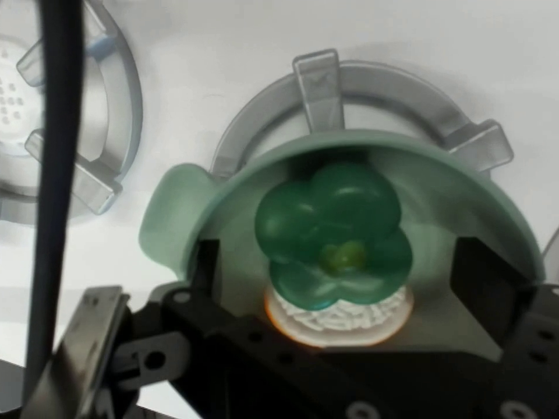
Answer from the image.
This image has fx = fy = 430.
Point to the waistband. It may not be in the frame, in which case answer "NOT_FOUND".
NOT_FOUND
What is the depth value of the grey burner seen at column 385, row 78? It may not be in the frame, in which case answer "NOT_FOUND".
about 7.2 inches
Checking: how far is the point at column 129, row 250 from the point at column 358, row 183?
about 6.0 inches
